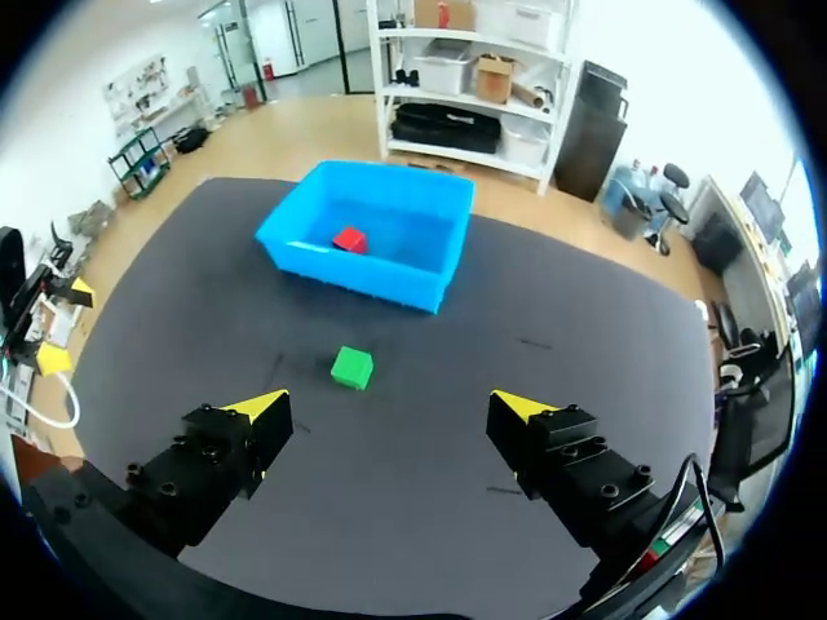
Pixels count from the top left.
Width of the green cube @ column 352, row 368 please. Answer in inches.
Approximately 1.3 in.
Need the farther of the red cube @ column 352, row 239 and the blue plastic box from the camera.
The blue plastic box.
Where along the depth axis is the green cube @ column 352, row 368, counting from the camera, in inches?
Approximately 9.6 in.
